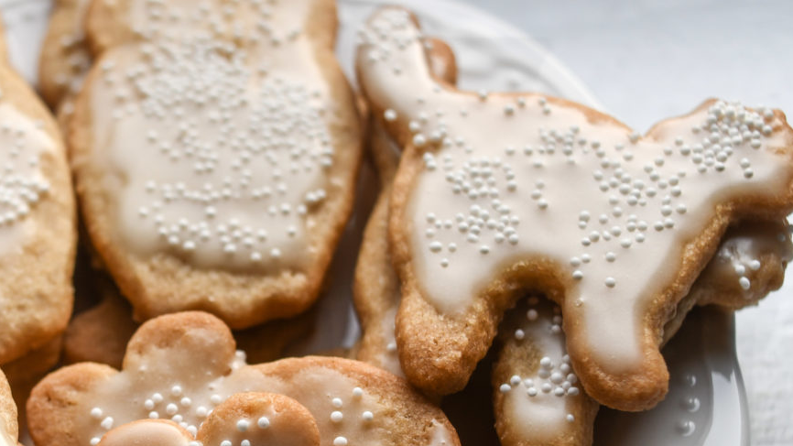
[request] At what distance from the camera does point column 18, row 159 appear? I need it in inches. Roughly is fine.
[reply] 9
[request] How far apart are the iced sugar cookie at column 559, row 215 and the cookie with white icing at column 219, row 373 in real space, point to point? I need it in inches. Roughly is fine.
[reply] 2
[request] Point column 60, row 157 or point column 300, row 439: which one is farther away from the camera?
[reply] point column 60, row 157
